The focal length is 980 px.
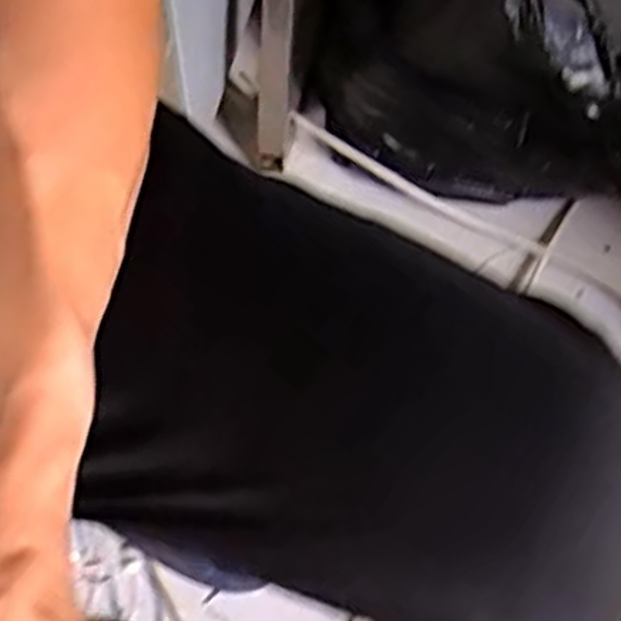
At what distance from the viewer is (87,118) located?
358mm

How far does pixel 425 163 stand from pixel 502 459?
1.729ft

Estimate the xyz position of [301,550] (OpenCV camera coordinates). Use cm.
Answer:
(-0.3, 9.1, 38.1)

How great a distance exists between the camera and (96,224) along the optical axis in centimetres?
35.1

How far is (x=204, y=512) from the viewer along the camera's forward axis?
15.30 inches

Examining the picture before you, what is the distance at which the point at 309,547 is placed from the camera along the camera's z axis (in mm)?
379

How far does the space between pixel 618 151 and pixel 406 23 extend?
0.651 feet

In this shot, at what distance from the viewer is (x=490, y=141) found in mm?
802

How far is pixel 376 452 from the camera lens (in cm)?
37.9

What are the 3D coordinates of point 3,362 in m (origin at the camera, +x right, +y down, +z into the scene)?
(-0.100, 0.016, 0.327)

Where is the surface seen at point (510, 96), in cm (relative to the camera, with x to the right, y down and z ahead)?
(16.0, -17.1, 76.0)

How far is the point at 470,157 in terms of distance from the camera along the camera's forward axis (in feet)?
2.705

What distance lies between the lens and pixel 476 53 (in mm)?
750

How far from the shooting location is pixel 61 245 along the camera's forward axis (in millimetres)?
339
